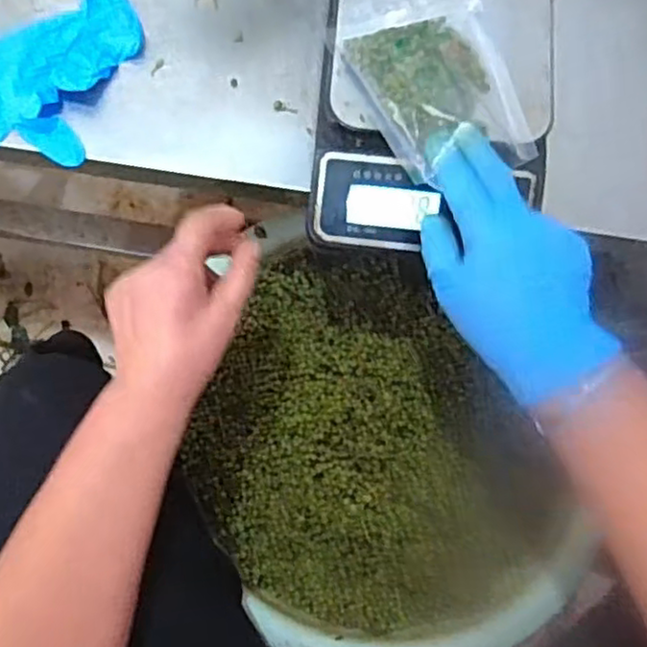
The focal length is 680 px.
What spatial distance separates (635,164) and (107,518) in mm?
446

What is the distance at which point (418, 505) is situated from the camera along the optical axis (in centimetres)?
56.7

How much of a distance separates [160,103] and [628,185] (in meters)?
0.35

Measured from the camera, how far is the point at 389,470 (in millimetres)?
567

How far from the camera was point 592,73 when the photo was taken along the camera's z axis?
55.0cm

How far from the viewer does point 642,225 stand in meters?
0.53

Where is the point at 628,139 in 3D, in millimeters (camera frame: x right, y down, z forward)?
(219, -136, 540)

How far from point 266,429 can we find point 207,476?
0.06m

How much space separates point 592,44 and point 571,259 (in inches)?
9.63

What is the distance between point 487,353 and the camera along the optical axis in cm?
40.2

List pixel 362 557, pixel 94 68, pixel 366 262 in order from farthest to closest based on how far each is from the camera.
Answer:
pixel 366 262
pixel 362 557
pixel 94 68

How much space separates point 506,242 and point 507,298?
1.28 inches

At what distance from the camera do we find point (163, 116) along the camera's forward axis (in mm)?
493

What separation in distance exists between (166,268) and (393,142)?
15.8 cm

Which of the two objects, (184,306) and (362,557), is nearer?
(184,306)

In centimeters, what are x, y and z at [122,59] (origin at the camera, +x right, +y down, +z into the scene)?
(-15.7, -20.2, 50.0)

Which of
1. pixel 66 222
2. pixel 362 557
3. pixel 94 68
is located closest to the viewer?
pixel 94 68

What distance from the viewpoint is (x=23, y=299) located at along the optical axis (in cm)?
89.0

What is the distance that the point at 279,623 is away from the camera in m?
0.52

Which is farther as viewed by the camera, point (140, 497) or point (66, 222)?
point (66, 222)

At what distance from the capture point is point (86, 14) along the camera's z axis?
497 millimetres

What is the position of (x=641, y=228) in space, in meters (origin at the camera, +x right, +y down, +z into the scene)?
(0.221, -0.067, 0.525)
